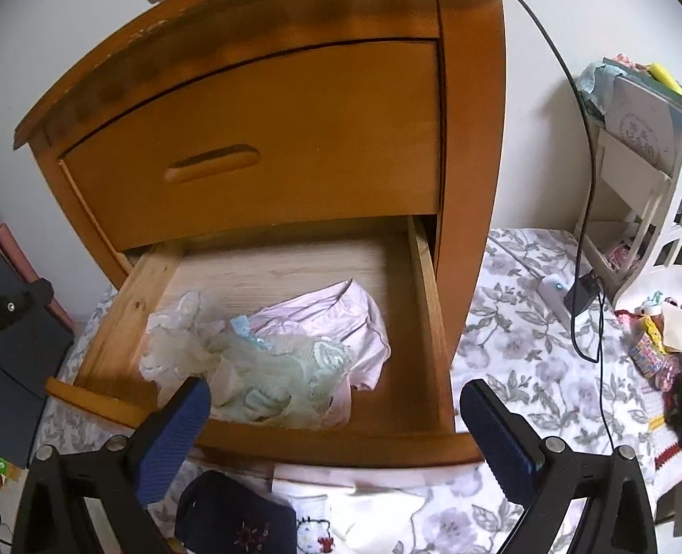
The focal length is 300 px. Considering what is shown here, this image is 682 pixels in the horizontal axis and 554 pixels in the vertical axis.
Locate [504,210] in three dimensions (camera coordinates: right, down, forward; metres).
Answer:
(0.388, -0.160, 0.624)

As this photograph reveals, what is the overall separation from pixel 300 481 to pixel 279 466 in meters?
0.104

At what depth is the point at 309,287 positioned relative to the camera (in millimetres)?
352

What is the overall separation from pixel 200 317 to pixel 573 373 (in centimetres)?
57.1

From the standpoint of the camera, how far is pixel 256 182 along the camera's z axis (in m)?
0.241

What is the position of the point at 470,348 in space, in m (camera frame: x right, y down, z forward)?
(0.210, 0.112, 0.442)

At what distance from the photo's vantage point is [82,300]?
1083 millimetres

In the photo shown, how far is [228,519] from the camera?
0.180 m

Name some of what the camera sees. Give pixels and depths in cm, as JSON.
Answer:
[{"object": "white garment", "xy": [356, 518], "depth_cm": 24.7}, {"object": "dark garment", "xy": [239, 528], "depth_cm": 17.4}, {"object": "flowered sheet", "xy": [522, 362], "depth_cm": 40.6}]

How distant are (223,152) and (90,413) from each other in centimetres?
24.7

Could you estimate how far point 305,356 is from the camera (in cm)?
24.2

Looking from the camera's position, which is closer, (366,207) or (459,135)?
(459,135)

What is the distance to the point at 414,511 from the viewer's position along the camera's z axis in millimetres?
262

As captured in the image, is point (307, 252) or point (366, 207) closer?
point (366, 207)

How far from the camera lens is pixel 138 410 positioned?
15.7 centimetres

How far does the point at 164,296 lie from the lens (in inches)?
14.87

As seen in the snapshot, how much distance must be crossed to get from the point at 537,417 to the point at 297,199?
1.427 feet
